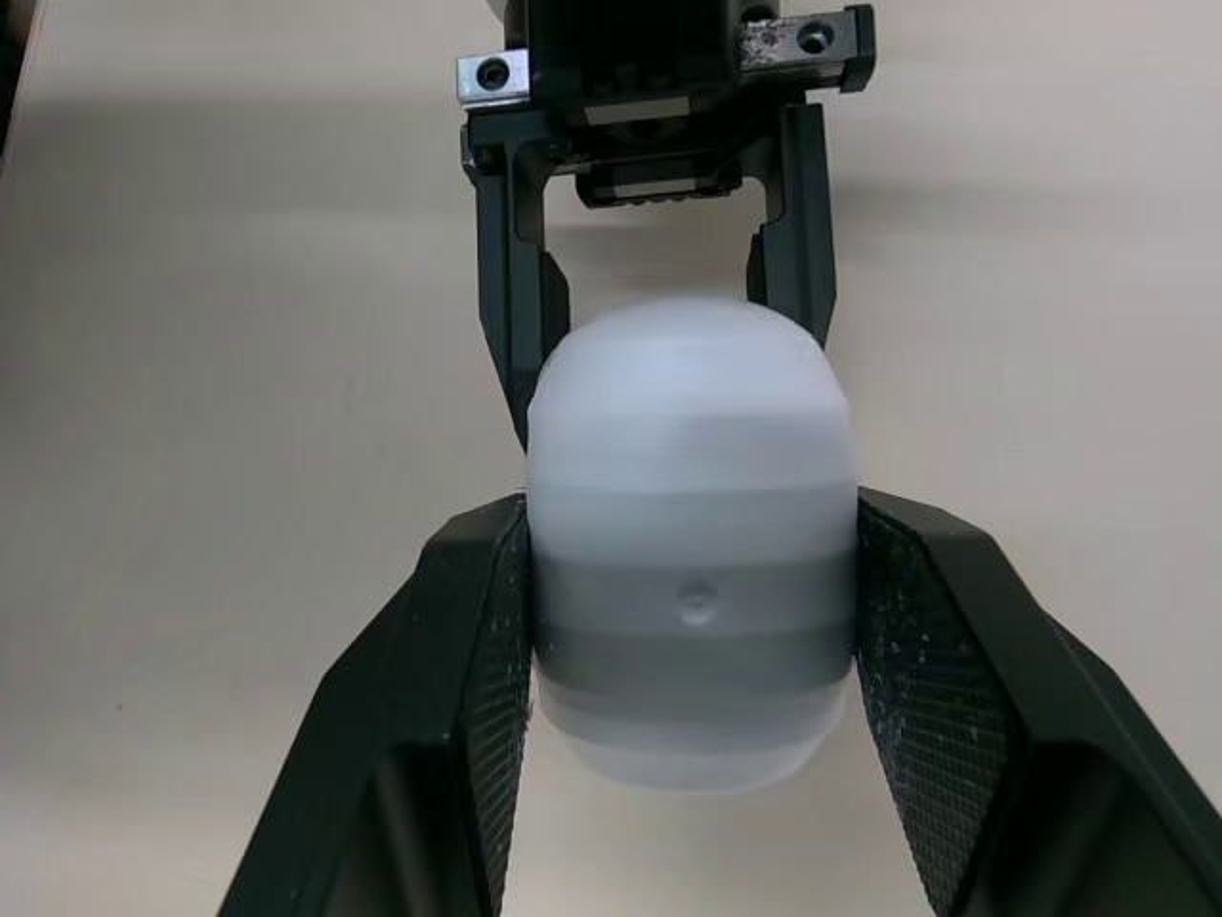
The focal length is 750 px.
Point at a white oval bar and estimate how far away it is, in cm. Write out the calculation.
Location: (694, 476)
Edge pixels: (533, 544), (854, 544)
Span in pixels = 854 - 533 = 321 px
Physical span ~ 3.7 cm
Distance = focal length * physical span / span in pixels = 750 * 3.7 / 321 = 8.6 cm
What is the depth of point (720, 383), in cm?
8.2
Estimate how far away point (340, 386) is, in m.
0.20
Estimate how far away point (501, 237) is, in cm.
14.3
